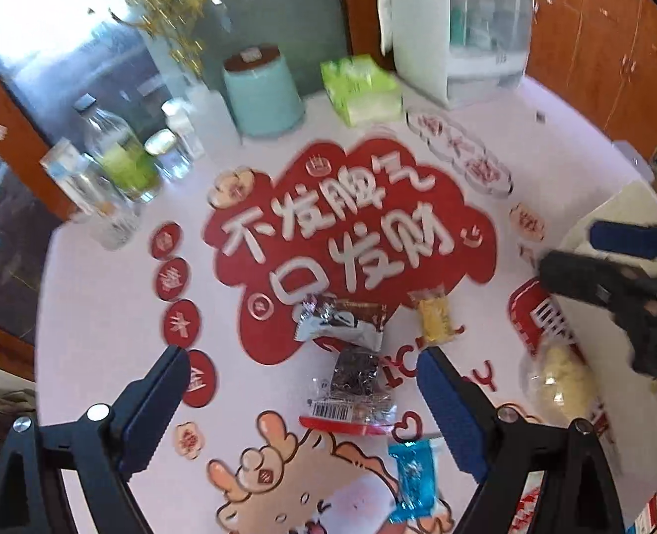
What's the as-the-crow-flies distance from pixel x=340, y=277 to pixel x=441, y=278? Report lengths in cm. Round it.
Around 11 centimetres
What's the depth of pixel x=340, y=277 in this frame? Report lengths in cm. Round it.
Around 32 centimetres
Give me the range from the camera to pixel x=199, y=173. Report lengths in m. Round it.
Around 0.44 metres
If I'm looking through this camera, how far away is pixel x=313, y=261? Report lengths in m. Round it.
Around 0.34 metres
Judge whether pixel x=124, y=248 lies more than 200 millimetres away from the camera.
Yes
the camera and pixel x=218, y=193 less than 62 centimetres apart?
Yes
